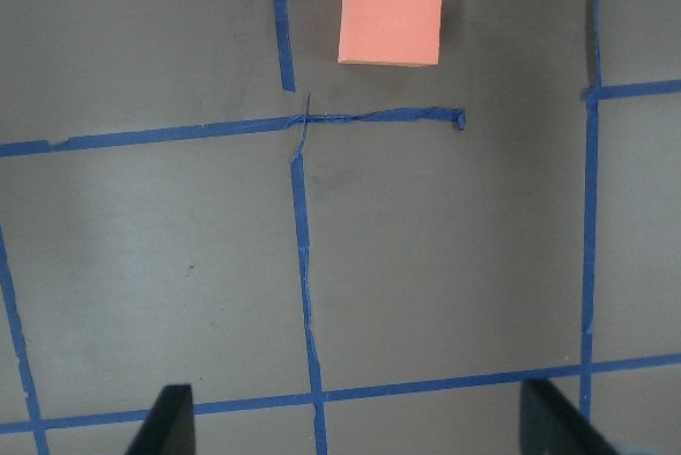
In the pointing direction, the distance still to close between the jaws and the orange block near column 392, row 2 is 0.201 m.
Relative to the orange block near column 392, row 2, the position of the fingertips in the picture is lower.
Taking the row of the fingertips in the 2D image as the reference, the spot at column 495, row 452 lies below it.
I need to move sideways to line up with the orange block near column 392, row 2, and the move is 0.037 m to the right.
